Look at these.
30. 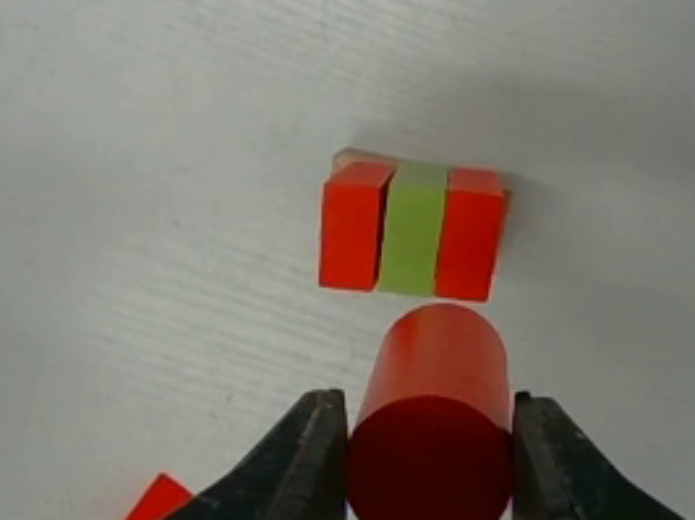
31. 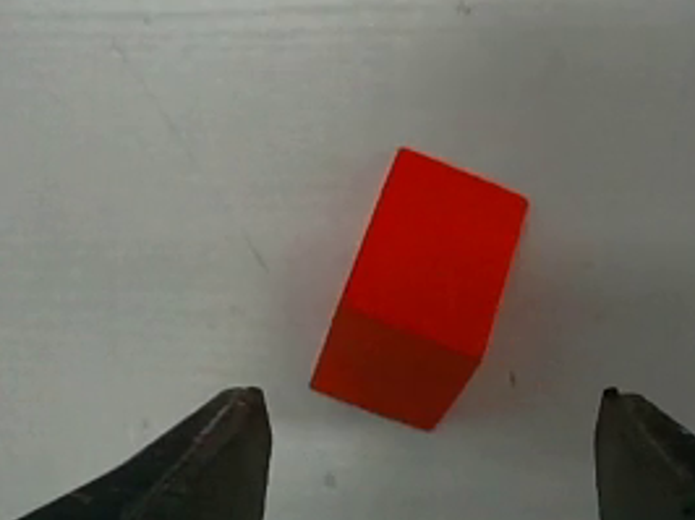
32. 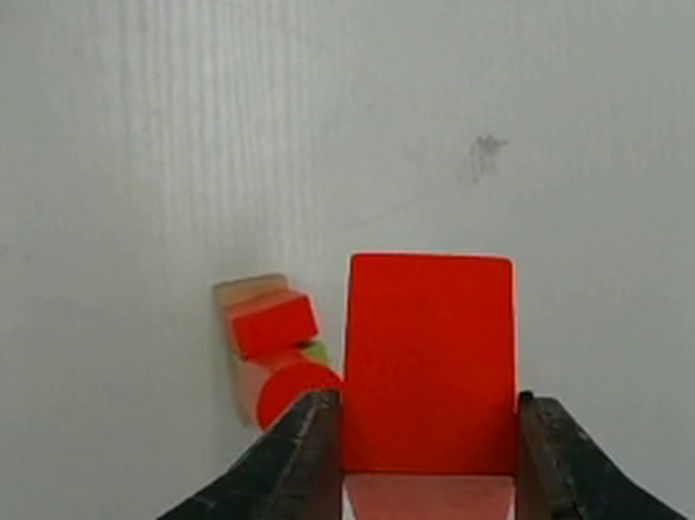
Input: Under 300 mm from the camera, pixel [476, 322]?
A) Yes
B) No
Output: A
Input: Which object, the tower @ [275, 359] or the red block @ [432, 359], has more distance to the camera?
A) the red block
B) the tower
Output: B
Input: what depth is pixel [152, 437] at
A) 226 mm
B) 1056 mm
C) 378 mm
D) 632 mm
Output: C
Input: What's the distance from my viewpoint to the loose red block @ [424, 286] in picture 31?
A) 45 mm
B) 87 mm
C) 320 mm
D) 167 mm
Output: D
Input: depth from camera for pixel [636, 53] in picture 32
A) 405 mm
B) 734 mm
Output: A
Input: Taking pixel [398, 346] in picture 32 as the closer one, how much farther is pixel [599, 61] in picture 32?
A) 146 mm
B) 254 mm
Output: B
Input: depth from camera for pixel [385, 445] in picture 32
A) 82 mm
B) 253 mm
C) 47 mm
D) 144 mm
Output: D
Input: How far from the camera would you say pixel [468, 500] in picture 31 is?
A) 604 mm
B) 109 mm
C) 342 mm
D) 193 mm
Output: D
